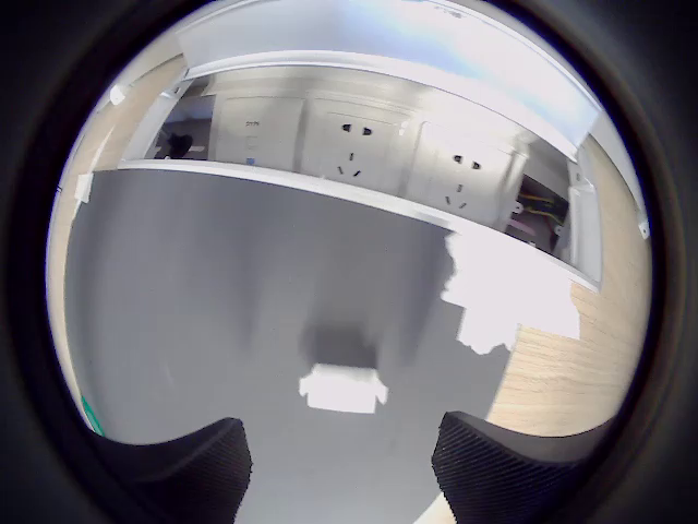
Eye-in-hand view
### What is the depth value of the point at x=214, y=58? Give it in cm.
14.0cm

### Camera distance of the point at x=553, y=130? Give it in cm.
12.4cm

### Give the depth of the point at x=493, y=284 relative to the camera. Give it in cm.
11.6cm

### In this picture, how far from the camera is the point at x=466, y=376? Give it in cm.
11.3cm

